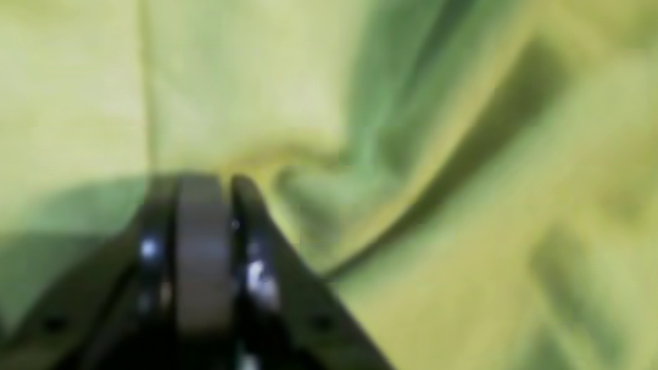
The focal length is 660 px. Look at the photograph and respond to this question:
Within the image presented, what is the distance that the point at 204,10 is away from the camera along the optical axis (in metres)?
0.131

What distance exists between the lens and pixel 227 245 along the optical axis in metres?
0.102

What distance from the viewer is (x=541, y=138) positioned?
0.146 meters

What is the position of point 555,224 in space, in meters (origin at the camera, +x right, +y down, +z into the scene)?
(0.045, 0.009, 0.146)

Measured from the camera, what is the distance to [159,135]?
12.9 centimetres

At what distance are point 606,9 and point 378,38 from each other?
0.050 metres

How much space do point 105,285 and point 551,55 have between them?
10.6cm

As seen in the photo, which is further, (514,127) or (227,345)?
(514,127)

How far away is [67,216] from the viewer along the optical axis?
0.123 metres

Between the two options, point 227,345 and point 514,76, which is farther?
point 514,76

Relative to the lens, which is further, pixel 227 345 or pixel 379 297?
pixel 379 297

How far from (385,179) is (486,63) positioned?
0.031 meters

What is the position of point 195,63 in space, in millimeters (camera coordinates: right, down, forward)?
(-27, -24, 131)

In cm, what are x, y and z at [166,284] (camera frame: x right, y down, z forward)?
(-2.5, 1.5, 9.7)

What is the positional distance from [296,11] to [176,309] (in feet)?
0.224

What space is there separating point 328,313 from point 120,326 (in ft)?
0.094

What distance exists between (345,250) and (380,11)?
48mm

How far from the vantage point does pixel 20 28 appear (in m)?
0.121

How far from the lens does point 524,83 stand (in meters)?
0.149

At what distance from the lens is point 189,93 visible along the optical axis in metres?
0.131

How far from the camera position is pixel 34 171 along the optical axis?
0.399 ft
